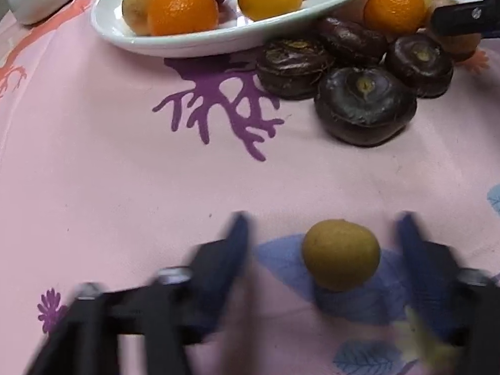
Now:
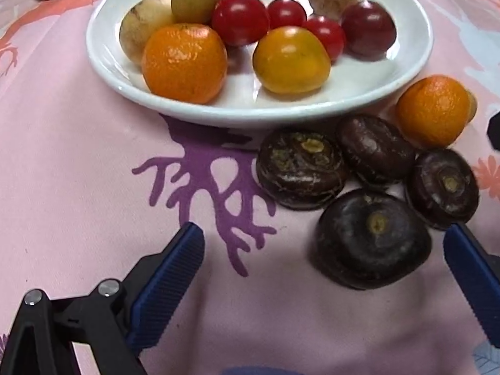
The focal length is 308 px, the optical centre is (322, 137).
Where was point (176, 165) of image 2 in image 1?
[190, 94]
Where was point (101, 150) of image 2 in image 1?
[122, 105]
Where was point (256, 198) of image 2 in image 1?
[261, 99]
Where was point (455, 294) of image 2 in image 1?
[454, 146]
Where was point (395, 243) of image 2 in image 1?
[382, 96]
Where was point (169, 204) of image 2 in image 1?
[189, 125]
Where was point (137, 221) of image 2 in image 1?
[163, 147]
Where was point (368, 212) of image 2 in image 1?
[356, 78]
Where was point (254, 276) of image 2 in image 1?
[271, 159]
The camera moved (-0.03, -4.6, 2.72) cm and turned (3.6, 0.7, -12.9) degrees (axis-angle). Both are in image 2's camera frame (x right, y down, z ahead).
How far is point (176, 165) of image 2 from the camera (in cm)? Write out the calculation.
Match in image 1: (190, 94)
Lens distortion: too large to triangulate
Estimated depth ≈ 14.3 cm
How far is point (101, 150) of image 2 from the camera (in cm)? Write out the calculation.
Match in image 1: (122, 105)
Lens distortion: too large to triangulate
Estimated depth ≈ 13.9 cm
